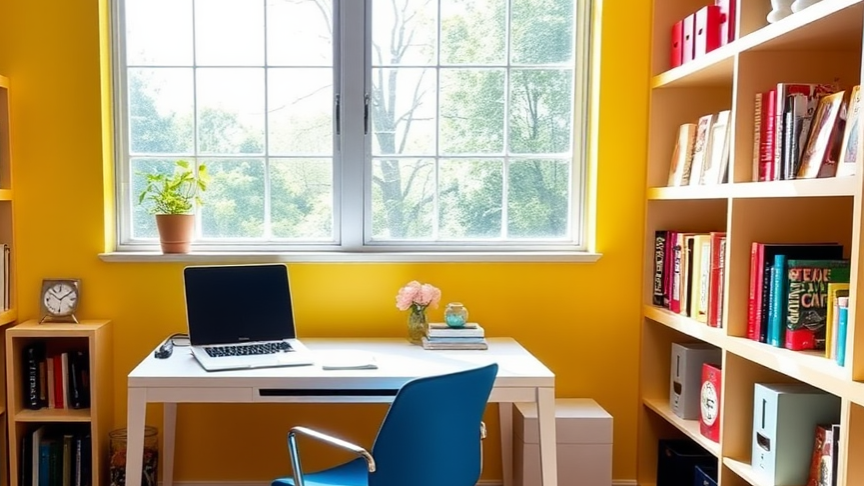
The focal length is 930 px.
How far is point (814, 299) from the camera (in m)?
2.68
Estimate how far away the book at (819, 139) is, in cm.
250.6
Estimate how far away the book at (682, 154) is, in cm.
364.8
